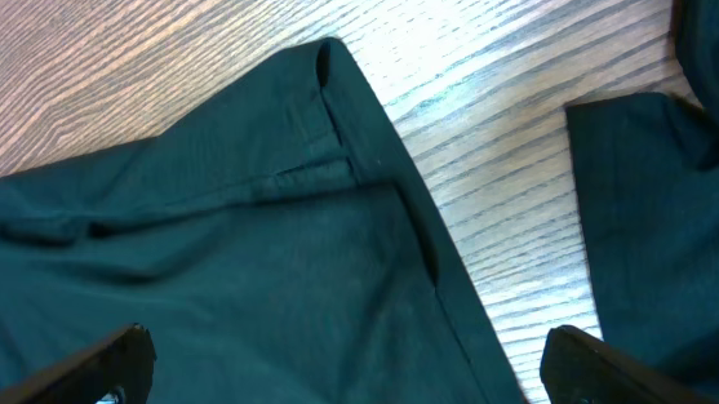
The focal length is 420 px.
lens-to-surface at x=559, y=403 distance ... 9.1 cm.
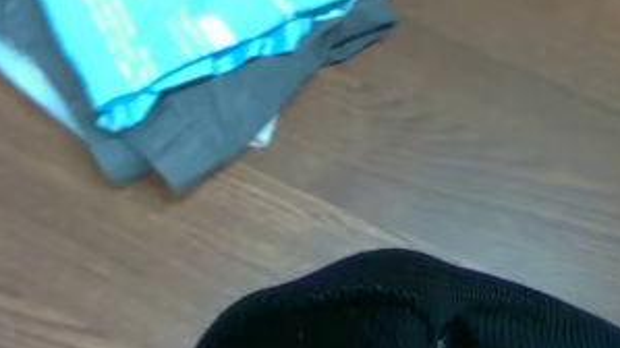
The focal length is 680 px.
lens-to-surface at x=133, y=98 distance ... 51.9 cm.
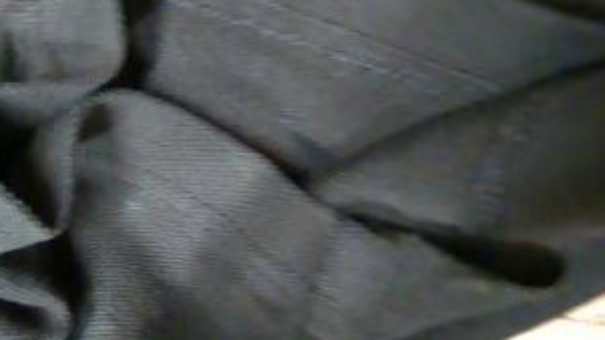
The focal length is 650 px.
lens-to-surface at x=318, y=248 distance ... 12.6 cm.
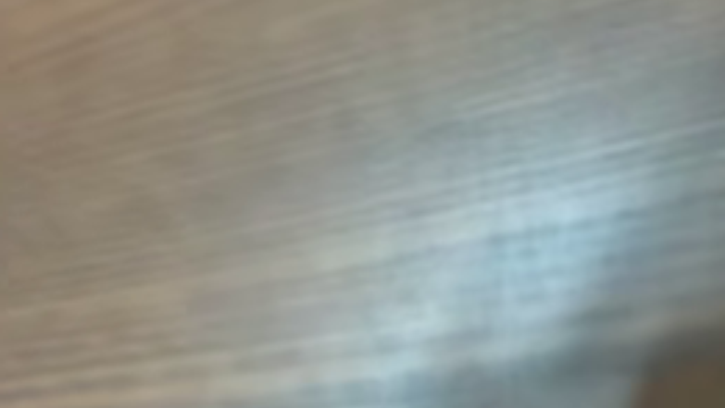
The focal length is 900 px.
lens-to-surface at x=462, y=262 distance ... 18.0 cm.
